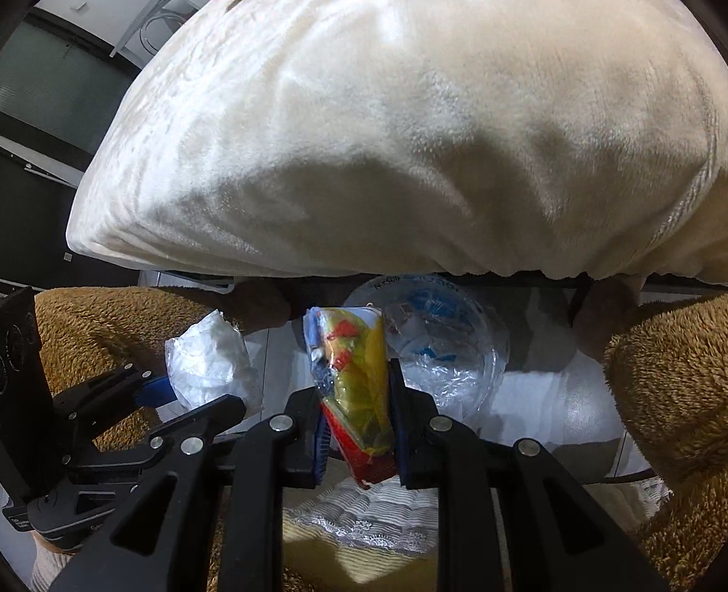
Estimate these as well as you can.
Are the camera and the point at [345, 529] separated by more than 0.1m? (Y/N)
Y
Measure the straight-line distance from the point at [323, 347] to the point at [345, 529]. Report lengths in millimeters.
about 274mm
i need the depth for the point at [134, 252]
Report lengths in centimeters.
about 22.7cm
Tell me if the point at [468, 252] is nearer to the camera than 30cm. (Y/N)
Y
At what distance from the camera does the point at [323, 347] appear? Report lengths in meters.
about 0.086m
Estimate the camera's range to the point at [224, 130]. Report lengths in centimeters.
about 11.2cm
